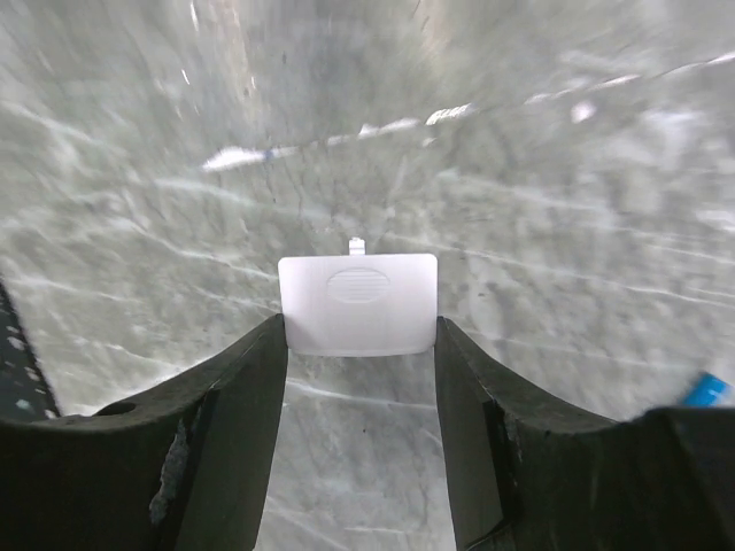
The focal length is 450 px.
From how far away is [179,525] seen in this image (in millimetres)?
72

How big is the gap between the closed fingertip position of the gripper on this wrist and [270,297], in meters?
0.064

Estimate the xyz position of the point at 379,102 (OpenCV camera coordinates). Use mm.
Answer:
(1, -66, 176)

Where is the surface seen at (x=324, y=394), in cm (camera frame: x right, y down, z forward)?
(-2.4, 5.7, 21.2)

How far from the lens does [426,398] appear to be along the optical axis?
212 mm

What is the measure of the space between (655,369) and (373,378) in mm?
130

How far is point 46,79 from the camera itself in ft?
0.571

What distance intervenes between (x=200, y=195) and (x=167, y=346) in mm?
72

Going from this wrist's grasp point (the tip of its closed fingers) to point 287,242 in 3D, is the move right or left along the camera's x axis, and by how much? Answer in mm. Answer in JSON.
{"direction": "left", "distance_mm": 32}

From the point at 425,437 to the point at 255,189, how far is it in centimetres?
13.9

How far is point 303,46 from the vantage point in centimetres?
17.0

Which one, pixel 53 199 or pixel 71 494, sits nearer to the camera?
pixel 71 494

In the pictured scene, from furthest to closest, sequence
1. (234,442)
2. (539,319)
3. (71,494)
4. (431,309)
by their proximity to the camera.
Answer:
(539,319)
(431,309)
(234,442)
(71,494)

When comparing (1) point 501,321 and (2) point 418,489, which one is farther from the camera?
(2) point 418,489

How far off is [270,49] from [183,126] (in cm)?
4.6

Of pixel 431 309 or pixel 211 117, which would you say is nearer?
pixel 431 309

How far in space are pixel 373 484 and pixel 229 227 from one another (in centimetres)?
14.4

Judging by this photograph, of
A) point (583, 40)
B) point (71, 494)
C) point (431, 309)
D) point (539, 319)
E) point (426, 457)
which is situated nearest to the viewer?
point (71, 494)

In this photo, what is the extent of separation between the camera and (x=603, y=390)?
210 mm

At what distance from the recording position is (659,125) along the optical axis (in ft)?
0.582

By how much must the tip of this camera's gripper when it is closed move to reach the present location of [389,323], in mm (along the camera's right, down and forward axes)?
(10, -2, -4)

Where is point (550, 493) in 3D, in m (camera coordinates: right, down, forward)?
(0.021, 0.027, 0.054)

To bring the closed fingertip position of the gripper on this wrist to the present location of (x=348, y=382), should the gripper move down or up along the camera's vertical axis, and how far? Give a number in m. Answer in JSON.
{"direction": "down", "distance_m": 0.032}

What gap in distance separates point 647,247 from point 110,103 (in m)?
0.228

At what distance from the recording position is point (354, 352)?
149mm

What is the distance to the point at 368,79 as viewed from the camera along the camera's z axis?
0.173m

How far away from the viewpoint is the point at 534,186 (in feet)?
0.605
